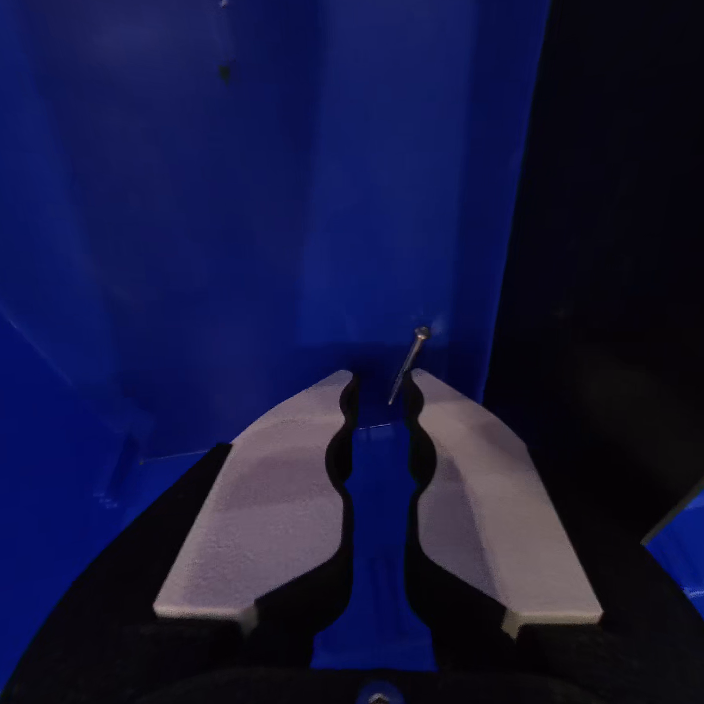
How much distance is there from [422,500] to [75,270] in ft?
0.321

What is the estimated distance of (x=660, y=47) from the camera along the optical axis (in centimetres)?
5.8

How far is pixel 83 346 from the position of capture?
0.423ft

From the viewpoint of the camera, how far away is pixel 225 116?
9.4 centimetres

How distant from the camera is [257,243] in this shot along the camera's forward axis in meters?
0.113

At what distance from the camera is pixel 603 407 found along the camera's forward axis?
0.248 feet

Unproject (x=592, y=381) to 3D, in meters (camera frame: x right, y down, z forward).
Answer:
(0.045, 0.006, 0.078)

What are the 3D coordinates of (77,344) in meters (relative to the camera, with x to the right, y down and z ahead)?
(-0.075, 0.000, 0.129)

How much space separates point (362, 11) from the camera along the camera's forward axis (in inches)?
3.33

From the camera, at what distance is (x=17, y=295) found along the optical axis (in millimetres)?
116

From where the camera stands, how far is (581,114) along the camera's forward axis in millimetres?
76

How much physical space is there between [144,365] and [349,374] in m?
0.063

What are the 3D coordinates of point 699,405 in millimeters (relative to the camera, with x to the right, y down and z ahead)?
(45, 7, 53)

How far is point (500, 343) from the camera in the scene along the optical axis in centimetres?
12.4
